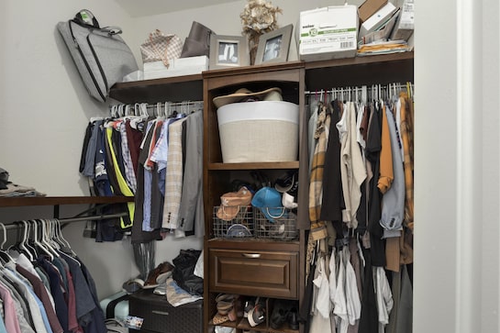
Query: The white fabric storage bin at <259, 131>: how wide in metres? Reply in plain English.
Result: The white fabric storage bin at <259, 131> measures 0.46 m across.
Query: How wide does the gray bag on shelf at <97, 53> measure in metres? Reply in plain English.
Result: The real-world width of the gray bag on shelf at <97, 53> is close to 0.36 m.
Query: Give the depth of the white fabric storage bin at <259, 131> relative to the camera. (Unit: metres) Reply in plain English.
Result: Relative to the camera, the white fabric storage bin at <259, 131> sits at a depth of 1.69 m.
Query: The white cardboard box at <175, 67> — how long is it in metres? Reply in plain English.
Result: Physically, the white cardboard box at <175, 67> is about 0.44 m in length.
